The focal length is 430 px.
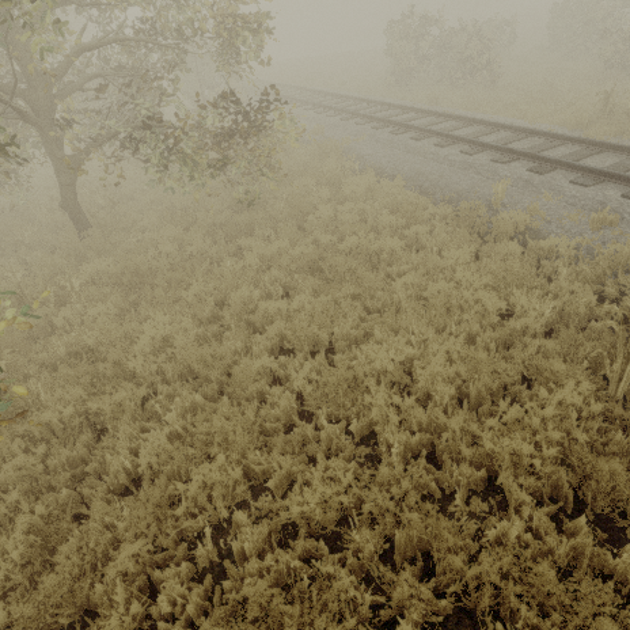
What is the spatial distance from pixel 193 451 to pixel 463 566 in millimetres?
2714

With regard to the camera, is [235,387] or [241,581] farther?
[235,387]

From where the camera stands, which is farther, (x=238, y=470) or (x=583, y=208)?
(x=583, y=208)

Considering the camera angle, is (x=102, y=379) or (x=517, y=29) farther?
(x=517, y=29)

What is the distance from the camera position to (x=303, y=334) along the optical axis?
5780mm

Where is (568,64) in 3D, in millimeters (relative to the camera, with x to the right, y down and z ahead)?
(12084, -11964, 19158)

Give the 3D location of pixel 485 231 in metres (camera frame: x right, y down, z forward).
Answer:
(3.27, -1.62, 8.02)

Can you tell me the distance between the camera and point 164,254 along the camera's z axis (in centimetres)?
863

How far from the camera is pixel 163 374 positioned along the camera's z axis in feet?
20.6

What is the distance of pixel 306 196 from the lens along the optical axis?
1037 cm

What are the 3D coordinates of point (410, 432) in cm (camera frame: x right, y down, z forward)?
(106, 127, 480)

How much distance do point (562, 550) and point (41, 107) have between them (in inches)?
417

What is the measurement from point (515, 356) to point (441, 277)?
6.84 ft

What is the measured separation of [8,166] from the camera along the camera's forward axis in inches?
409

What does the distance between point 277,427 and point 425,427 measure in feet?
5.43

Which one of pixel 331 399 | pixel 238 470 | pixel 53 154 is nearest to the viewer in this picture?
pixel 238 470

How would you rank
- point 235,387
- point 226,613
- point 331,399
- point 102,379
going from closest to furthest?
point 226,613 → point 331,399 → point 235,387 → point 102,379

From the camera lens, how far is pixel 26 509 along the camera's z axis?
434cm

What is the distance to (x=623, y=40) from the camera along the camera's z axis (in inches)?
614

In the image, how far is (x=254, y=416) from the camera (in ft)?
16.7

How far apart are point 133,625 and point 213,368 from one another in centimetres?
300

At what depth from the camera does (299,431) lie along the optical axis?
16.5 ft
